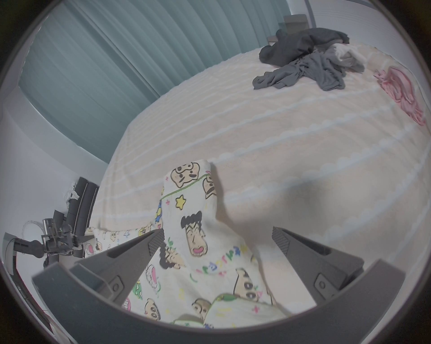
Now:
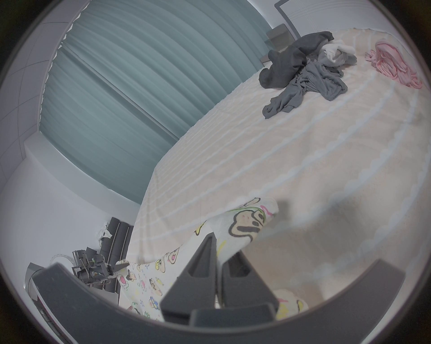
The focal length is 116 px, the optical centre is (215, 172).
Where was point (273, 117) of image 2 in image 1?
[263, 89]
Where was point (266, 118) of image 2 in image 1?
[255, 89]
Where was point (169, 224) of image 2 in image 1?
[134, 182]
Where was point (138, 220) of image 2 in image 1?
[105, 178]
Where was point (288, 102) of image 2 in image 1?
[281, 79]
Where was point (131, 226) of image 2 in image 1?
[98, 187]
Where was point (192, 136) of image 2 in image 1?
[174, 95]
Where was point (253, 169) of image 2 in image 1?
[229, 133]
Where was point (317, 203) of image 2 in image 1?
[288, 176]
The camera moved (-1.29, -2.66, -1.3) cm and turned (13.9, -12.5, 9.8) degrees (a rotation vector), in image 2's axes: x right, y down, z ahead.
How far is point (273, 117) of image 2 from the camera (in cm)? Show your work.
Same point in image 1: (263, 89)
Lens distortion: too large to triangulate
Depth by eye ≈ 29.9 cm
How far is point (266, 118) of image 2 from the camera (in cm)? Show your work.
Same point in image 1: (255, 89)
Lens distortion: too large to triangulate
Depth by eye ≈ 32.0 cm
